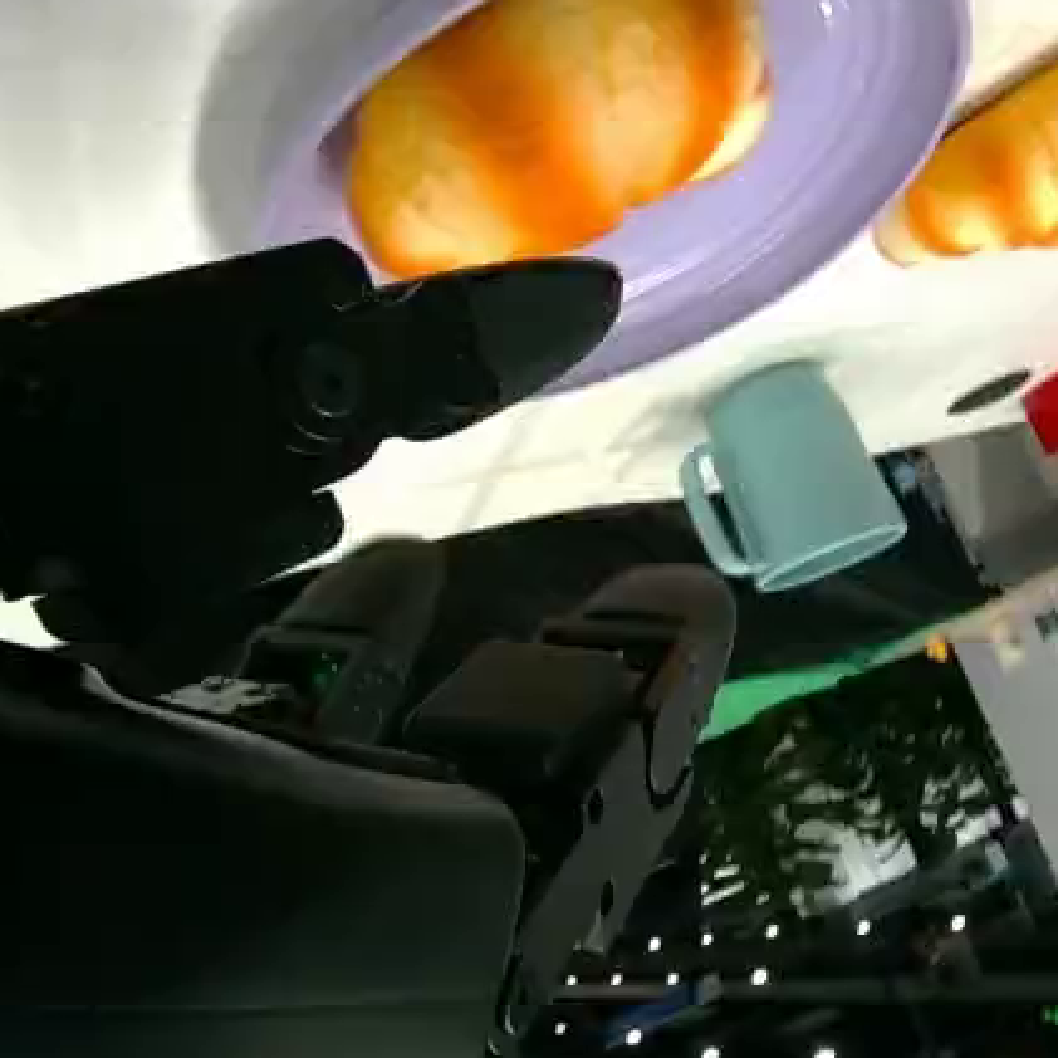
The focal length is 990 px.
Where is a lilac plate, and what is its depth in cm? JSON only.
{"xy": [870, 111], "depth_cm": 27.8}
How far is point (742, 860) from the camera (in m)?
4.196
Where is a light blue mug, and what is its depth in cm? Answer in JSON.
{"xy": [795, 476], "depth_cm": 46.3}
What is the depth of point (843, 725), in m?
4.160
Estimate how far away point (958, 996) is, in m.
4.268
